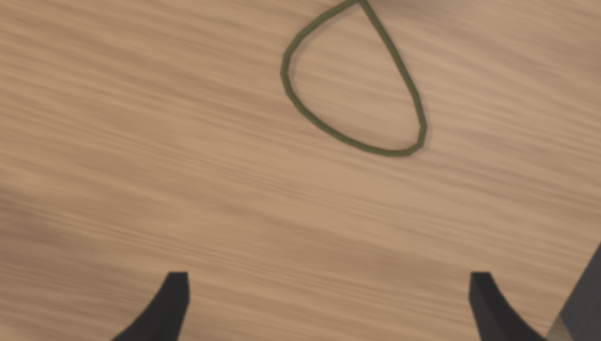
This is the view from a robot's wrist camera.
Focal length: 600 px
distance camera to the spot at (405, 311) = 14.4 inches
range to the spot at (280, 91) = 12.0 inches
the spot at (315, 140) range from camera = 12.4 inches
viewer distance to the spot at (377, 171) = 12.7 inches
